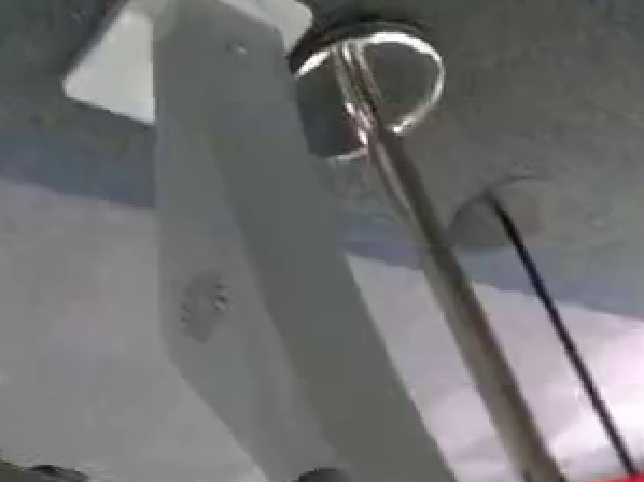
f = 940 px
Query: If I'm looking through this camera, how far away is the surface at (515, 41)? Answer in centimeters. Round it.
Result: Approximately 181 centimeters.
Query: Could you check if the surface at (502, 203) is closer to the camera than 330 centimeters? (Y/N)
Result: Y
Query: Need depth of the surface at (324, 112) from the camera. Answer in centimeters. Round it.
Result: I'd say 182 centimeters.
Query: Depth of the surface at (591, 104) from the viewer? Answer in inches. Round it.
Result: Approximately 81 inches.
